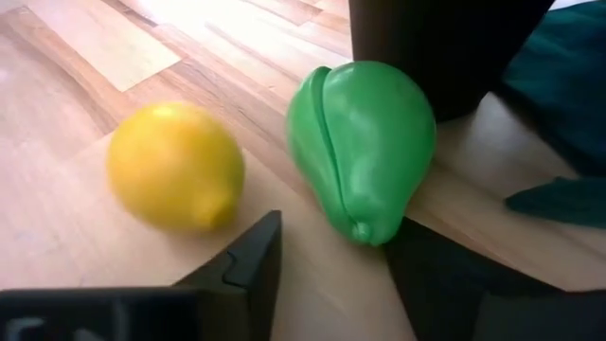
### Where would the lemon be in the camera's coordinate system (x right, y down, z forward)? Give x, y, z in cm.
(-3.8, -0.2, 9.2)

